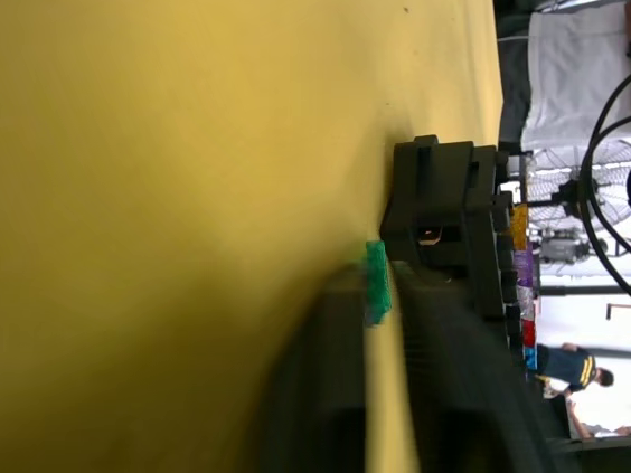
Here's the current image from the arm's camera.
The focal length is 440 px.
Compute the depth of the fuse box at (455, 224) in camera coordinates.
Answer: 12.7cm.
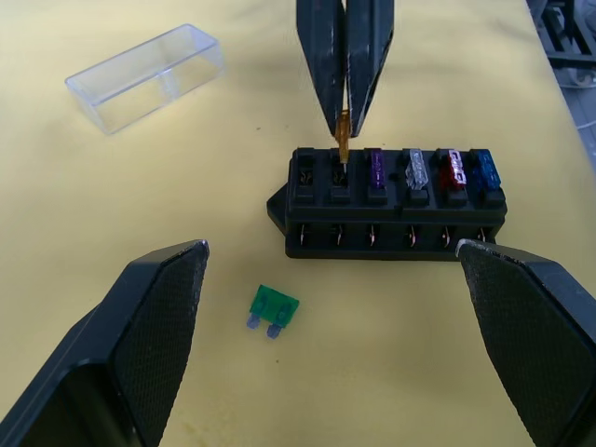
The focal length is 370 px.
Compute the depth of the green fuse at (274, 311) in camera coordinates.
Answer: 15.5cm.
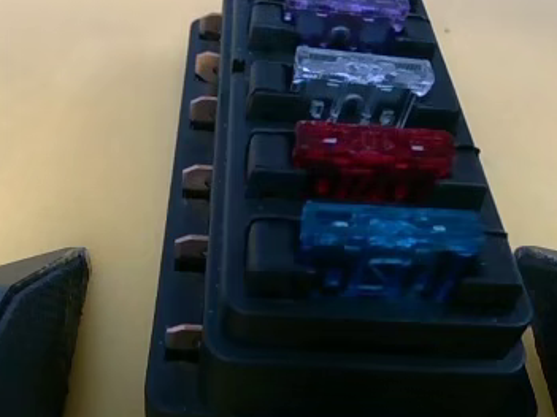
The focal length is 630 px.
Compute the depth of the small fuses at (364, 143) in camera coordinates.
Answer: 8.9cm.
